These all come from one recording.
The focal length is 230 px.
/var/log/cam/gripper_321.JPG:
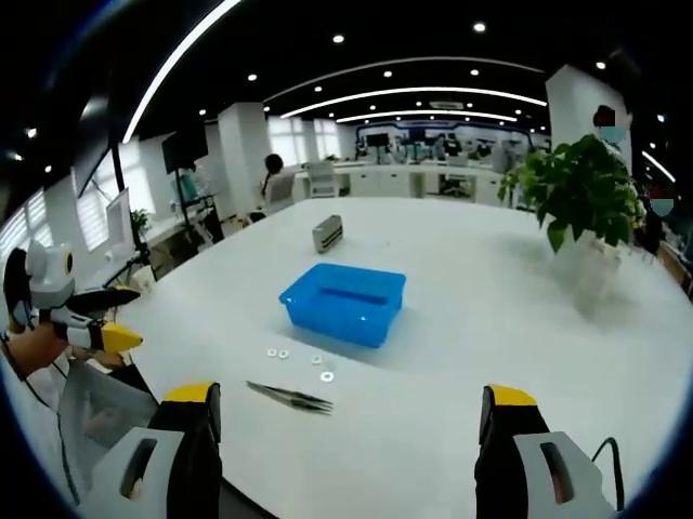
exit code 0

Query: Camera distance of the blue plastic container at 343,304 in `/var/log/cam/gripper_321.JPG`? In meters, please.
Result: 0.389 metres
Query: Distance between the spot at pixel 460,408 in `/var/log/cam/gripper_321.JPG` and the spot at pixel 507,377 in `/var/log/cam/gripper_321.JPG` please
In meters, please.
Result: 0.078 metres
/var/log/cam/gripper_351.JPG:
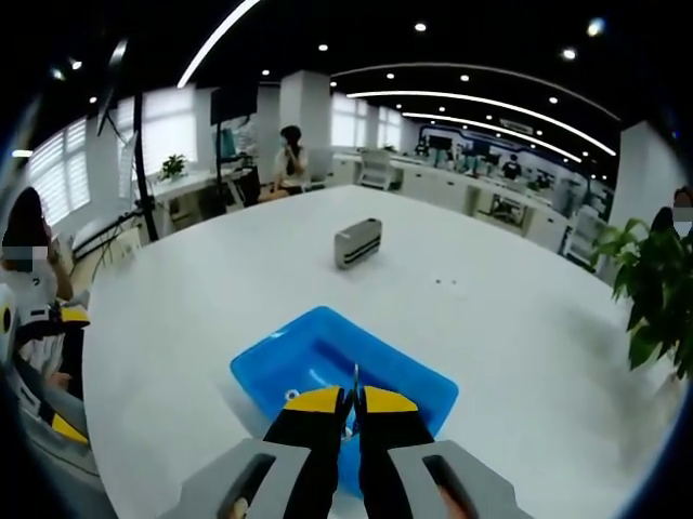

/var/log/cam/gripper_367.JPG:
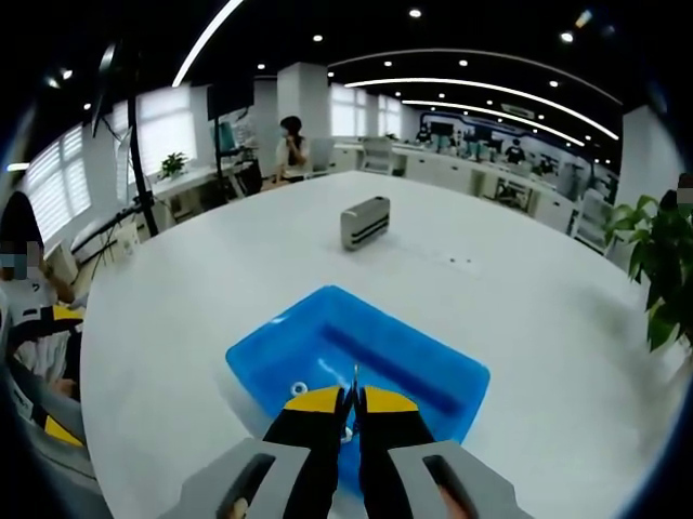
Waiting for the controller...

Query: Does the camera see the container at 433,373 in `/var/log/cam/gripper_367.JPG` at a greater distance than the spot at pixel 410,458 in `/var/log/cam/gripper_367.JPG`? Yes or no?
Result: Yes
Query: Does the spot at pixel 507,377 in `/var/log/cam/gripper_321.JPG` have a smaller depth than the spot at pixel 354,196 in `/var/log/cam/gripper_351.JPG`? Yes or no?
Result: Yes
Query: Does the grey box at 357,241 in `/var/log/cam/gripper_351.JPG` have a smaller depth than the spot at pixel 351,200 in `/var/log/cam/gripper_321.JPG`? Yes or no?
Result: Yes
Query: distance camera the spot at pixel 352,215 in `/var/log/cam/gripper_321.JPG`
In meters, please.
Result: 0.855 metres
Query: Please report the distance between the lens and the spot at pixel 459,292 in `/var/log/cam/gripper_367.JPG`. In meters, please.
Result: 0.293 metres
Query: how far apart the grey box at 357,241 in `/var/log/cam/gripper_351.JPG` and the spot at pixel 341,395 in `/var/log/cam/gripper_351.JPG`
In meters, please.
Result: 0.325 metres
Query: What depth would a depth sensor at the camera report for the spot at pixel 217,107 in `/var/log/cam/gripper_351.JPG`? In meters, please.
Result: 1.223 metres
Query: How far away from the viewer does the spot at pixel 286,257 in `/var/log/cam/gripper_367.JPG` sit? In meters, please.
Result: 0.364 metres
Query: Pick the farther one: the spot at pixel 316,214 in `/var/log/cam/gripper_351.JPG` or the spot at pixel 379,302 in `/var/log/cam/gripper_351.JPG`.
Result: The spot at pixel 316,214 in `/var/log/cam/gripper_351.JPG`
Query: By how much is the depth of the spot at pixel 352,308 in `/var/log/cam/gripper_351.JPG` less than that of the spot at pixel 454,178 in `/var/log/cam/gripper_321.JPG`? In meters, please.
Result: 3.846 metres
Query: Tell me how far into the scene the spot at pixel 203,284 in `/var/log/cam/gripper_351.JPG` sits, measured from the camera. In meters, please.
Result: 0.347 metres
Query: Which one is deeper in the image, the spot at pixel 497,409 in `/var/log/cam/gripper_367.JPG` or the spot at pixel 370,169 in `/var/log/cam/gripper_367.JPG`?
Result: The spot at pixel 370,169 in `/var/log/cam/gripper_367.JPG`
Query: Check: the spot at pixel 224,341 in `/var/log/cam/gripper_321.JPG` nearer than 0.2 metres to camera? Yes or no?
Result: No
